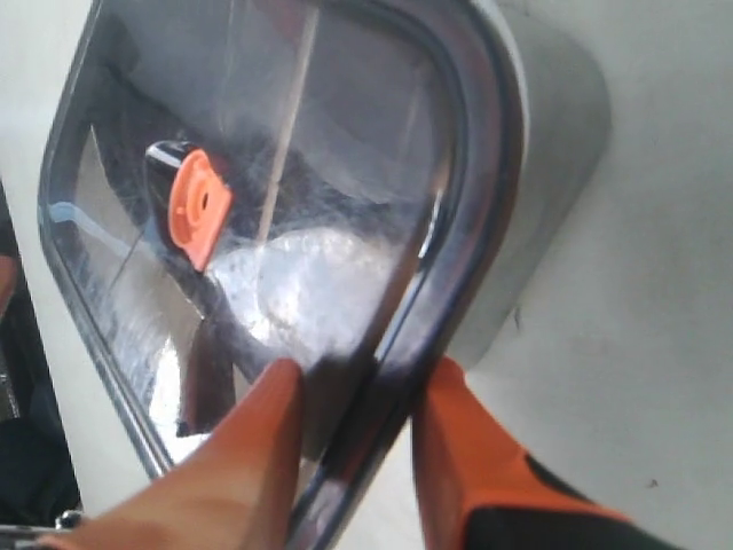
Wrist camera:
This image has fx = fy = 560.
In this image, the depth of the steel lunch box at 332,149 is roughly 5 inches.
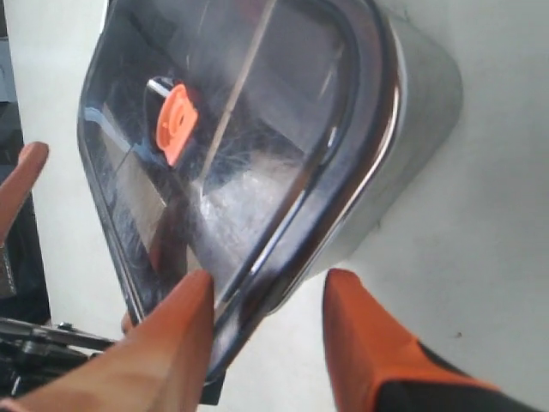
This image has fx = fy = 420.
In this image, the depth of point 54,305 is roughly 31 inches.
